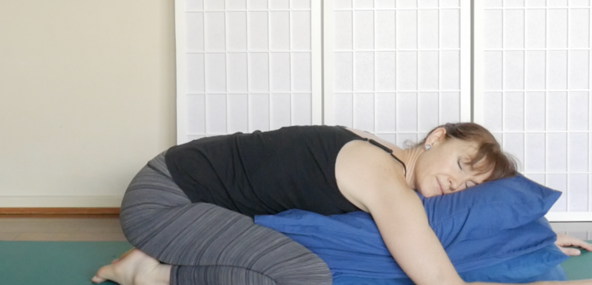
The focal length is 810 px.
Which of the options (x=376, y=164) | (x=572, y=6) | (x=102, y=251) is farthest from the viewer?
(x=572, y=6)

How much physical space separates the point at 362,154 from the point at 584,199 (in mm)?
1859

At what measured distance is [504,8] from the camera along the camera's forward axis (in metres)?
3.66

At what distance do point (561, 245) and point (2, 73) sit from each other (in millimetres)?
2688

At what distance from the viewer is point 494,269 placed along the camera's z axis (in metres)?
2.44

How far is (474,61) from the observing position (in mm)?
3673

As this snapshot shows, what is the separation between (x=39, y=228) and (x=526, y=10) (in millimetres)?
2385

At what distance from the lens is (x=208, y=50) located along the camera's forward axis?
12.4 feet

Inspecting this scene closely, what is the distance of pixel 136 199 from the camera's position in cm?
242

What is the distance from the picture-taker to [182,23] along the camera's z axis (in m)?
3.75

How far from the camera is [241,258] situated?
2.31 m

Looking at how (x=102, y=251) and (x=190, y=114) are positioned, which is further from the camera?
(x=190, y=114)

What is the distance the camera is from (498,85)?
3.69 meters

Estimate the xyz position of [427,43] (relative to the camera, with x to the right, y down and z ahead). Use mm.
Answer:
(598, -450, 3701)

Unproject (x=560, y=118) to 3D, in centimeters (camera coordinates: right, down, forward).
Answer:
(121, -11, 368)

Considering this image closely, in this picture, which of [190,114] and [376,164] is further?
[190,114]

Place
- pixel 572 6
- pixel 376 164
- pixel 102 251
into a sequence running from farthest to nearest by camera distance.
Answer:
pixel 572 6 > pixel 102 251 > pixel 376 164

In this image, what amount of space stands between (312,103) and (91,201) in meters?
1.20

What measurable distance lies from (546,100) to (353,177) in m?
1.76

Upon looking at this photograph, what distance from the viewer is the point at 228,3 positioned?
3750 millimetres

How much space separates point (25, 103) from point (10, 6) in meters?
0.47

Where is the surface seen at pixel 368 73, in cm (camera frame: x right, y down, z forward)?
(33, -32, 372)
